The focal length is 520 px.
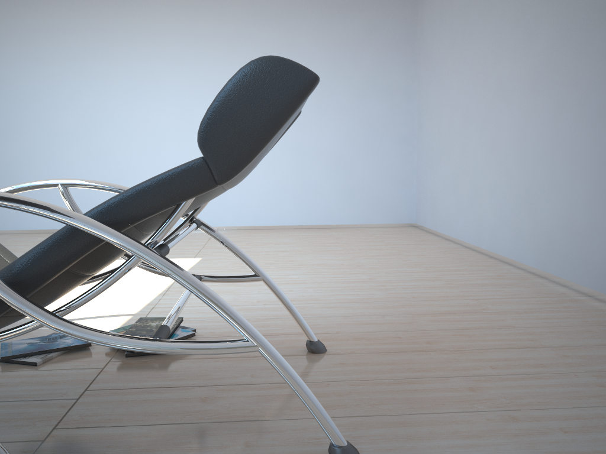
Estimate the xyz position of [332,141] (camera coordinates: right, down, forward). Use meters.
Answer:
(0.34, -0.98, 6.00)

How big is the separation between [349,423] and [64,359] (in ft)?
3.74

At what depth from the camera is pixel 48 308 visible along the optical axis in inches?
106

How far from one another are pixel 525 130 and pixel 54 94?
483cm

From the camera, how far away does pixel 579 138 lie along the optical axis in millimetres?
2886

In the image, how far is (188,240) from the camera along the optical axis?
16.9 feet

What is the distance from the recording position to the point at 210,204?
19.6 ft

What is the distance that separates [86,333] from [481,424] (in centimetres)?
105

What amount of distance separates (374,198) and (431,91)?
1348mm

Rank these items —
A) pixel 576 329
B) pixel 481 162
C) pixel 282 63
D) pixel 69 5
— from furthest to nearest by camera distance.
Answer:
pixel 69 5 > pixel 481 162 > pixel 576 329 > pixel 282 63

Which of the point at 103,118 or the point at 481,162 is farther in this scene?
the point at 103,118

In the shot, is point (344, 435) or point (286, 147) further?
point (286, 147)

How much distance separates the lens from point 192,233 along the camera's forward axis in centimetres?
576

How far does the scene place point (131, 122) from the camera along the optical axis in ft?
19.1

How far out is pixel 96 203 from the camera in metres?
5.90

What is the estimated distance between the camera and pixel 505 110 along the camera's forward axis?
3.78 metres

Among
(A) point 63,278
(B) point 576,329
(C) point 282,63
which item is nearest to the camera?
(C) point 282,63

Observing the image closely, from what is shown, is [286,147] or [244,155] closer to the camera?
[244,155]

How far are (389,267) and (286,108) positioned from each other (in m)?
2.65

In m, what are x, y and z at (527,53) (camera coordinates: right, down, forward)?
(1.47, -1.14, 3.45)

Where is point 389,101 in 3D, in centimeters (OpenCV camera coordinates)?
(99, -143, 599)

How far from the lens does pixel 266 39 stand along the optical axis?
5.82 meters

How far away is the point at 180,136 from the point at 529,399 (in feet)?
16.4
